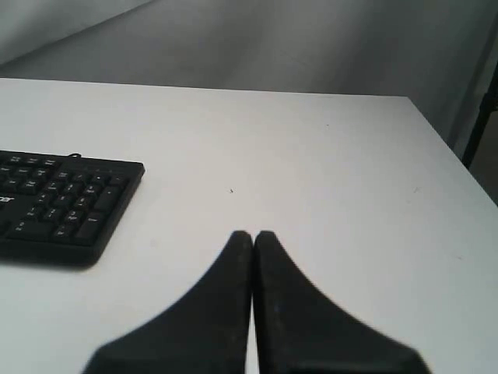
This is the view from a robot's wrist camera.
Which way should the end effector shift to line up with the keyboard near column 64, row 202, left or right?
Pretty sure it's left.
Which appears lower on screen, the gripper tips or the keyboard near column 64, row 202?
The gripper tips are lower in the picture.
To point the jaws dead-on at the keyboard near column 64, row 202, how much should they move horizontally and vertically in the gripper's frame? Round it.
The gripper should go 16 centimeters left and 7 centimeters down.
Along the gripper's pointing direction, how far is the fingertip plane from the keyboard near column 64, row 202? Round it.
Still 22 centimeters.
